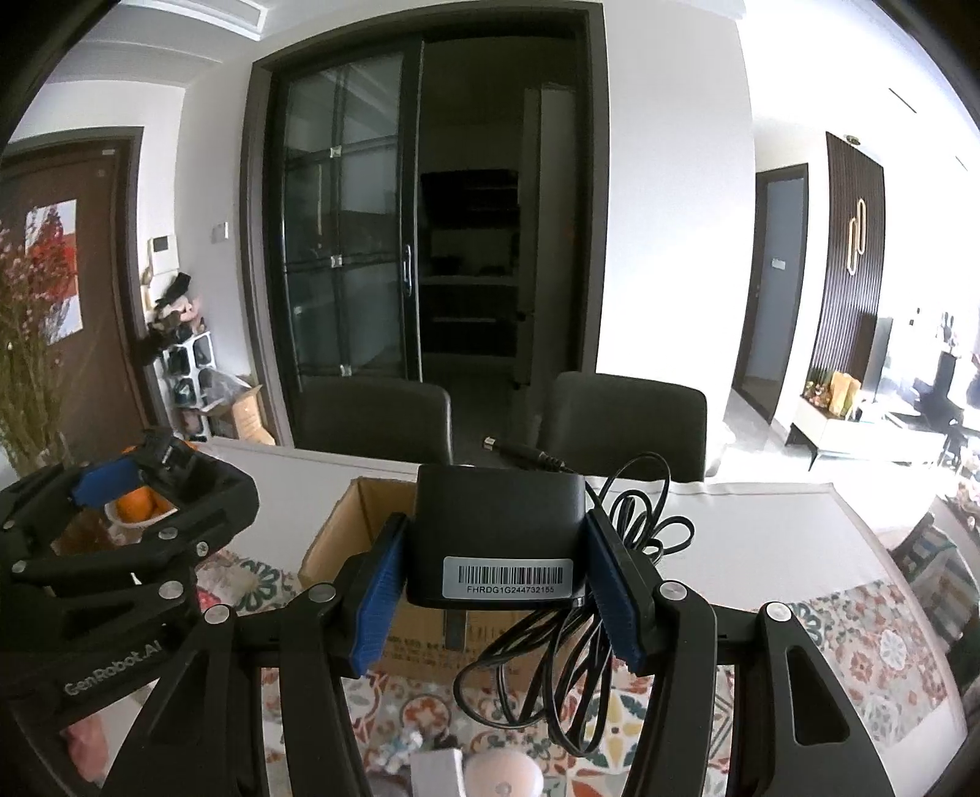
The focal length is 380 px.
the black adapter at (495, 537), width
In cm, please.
5.2 centimeters
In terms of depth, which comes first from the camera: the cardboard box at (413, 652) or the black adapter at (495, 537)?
the black adapter
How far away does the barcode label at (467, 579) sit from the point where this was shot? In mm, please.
96 millimeters
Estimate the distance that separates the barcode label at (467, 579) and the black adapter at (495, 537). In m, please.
0.014 meters
